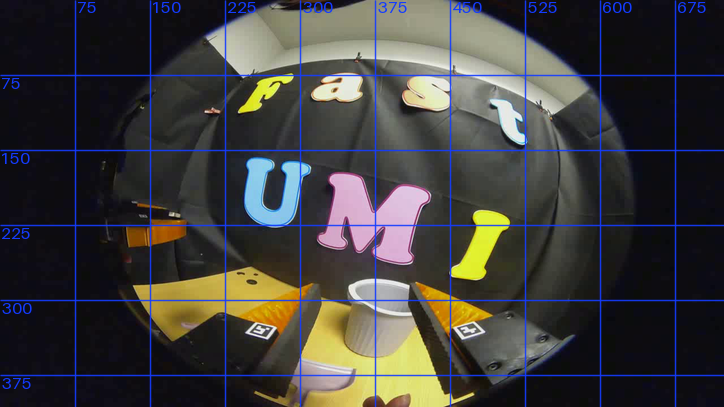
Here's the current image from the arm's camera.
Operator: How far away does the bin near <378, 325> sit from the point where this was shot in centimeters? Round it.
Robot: ~35 cm
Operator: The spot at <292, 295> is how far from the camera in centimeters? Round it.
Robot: ~12 cm
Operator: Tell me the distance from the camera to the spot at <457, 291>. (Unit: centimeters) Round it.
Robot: ~61 cm
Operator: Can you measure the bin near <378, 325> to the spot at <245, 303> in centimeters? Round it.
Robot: ~52 cm
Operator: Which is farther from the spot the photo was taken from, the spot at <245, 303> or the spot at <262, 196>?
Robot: The spot at <262, 196>
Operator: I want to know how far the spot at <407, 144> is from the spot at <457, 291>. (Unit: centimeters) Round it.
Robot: ~71 cm
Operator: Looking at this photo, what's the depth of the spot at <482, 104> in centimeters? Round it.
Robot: ~54 cm
